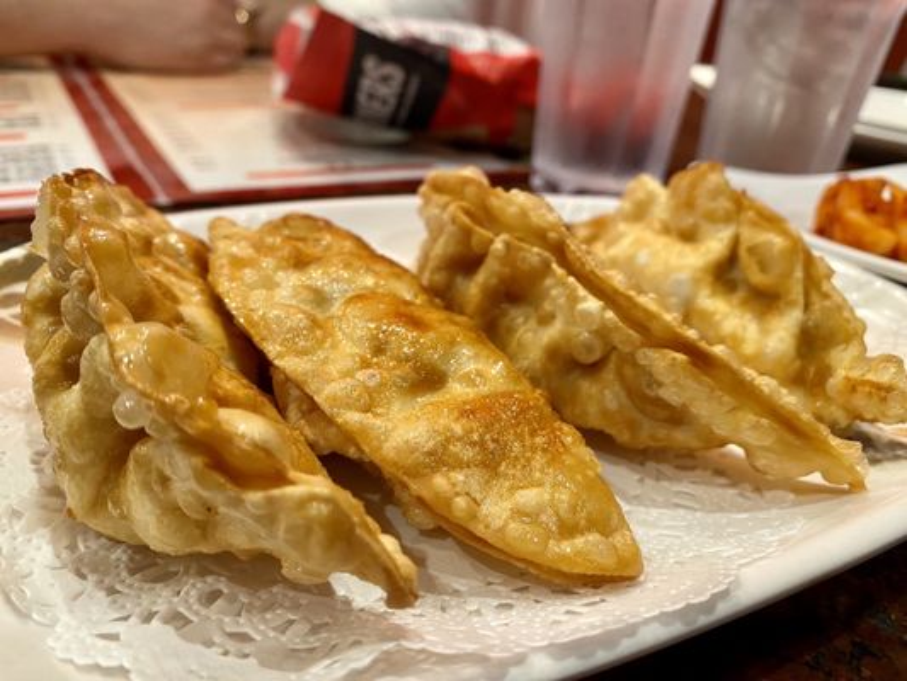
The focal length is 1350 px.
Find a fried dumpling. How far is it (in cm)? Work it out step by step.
Location: (606, 337)
Edges: (422, 215), (858, 487)
Size in the image = √((858 − 422)² + (487 − 215)²) = 514 px
Physical size ≈ 8.5 cm
Distance = focal length × physical size / size in the image = 1350 × 8.5 / 514 = 22.3 cm
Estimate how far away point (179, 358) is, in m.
0.19
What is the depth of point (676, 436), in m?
0.22
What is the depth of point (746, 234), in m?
0.24
